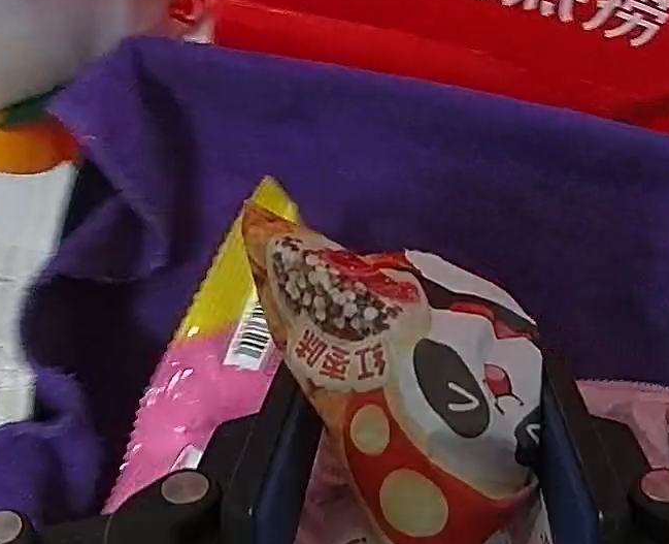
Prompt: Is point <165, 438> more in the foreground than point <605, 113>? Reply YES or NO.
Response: YES

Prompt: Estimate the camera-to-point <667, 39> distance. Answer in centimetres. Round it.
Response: 20 centimeters

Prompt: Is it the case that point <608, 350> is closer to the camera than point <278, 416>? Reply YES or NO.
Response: NO

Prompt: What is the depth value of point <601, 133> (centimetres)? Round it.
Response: 24 centimeters

